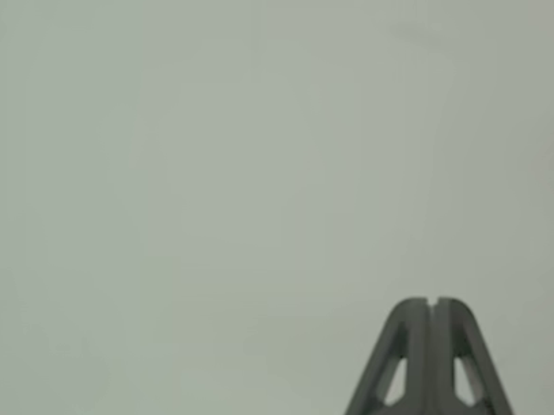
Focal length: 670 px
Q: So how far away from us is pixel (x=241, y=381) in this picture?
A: Depth: 69.8 cm.
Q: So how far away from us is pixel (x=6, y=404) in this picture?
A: Depth: 74.9 cm.
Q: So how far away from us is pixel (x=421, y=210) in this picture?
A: Depth: 59.0 cm.
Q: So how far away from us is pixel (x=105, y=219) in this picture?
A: Depth: 64.3 cm.
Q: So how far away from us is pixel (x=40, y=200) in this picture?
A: Depth: 64.4 cm.
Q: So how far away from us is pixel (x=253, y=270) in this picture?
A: Depth: 64.1 cm.
